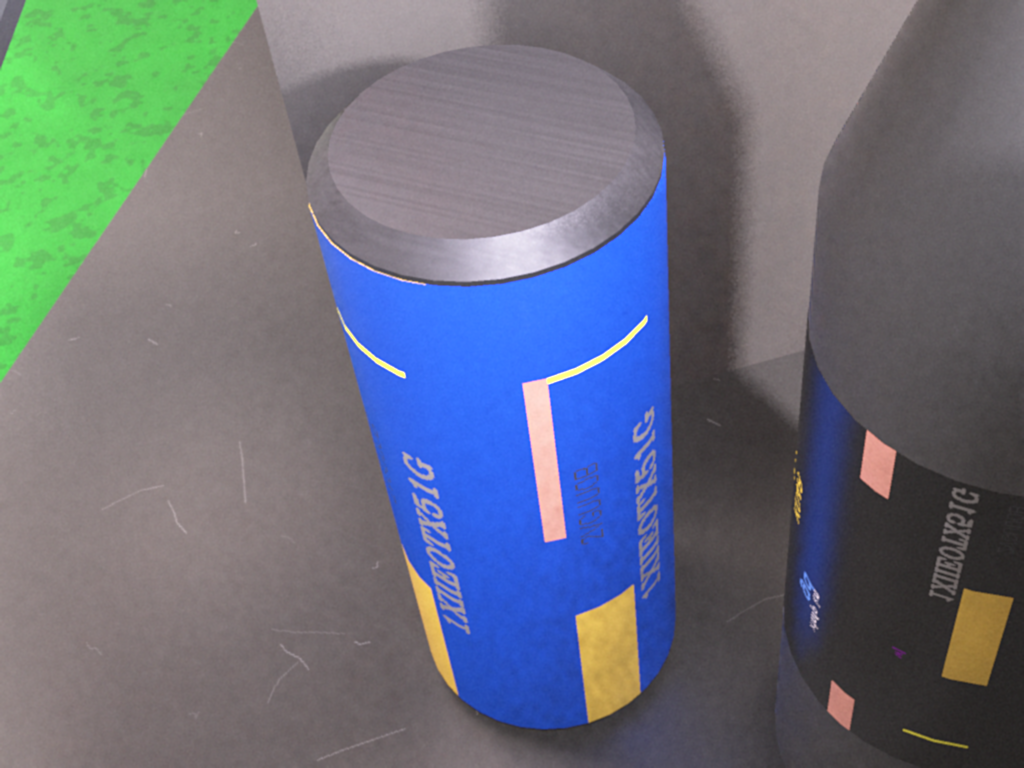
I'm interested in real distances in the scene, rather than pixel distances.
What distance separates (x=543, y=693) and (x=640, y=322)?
93mm

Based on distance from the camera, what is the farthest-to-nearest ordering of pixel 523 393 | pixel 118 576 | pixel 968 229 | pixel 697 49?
pixel 118 576, pixel 697 49, pixel 523 393, pixel 968 229

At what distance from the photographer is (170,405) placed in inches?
14.01

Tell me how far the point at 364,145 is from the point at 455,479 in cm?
5.5

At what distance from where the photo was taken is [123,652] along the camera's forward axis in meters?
0.307

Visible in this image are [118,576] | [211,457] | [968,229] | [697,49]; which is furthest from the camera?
[211,457]

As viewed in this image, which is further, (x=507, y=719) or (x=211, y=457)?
(x=211, y=457)

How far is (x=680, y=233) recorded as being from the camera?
1.005 feet

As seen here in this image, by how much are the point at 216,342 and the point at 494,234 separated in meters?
0.199

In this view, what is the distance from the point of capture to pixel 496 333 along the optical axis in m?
0.193

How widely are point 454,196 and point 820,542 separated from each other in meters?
0.077

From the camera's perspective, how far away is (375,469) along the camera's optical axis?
1.098ft

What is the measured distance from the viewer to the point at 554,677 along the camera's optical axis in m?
0.263

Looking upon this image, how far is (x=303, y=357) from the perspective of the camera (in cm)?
36.3

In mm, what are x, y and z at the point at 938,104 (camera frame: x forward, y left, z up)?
(152, -47, 31)

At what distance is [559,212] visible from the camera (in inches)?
7.39

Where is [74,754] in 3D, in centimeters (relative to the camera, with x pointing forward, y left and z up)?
(29.1, 9.2, -7.8)

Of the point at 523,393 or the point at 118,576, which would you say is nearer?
the point at 523,393

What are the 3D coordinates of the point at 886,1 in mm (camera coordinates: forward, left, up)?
(276, -75, 76)

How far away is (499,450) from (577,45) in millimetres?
92

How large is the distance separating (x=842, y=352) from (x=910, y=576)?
1.45 inches

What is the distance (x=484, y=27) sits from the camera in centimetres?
25.5
